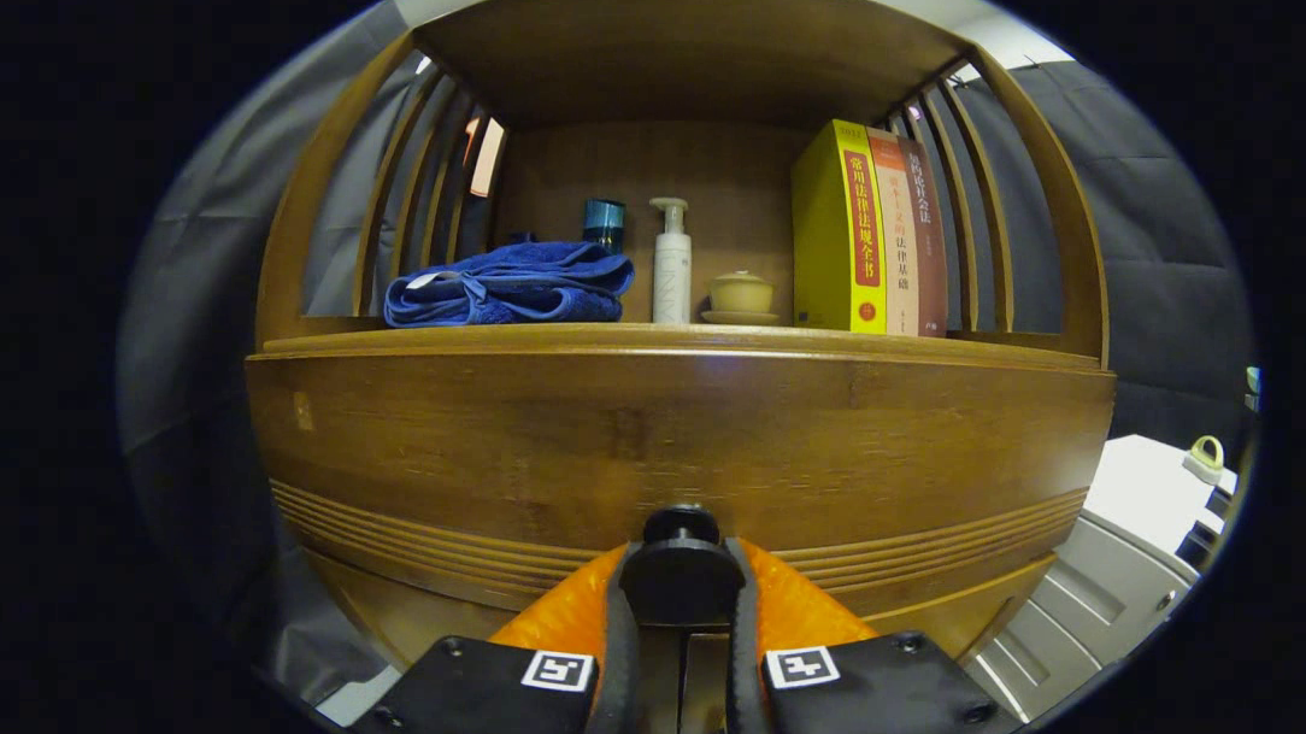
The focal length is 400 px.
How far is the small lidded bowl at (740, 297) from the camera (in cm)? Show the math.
Physical span ~ 7.9 cm
Edge pixels: (709, 297), (774, 297)
Span in pixels = 774 - 709 = 65 px
Distance from the camera = focal length * physical span / span in pixels = 400 * 7.9 / 65 = 48.6 cm
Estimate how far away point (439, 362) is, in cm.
13.3
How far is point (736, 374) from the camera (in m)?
0.14
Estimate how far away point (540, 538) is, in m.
0.15
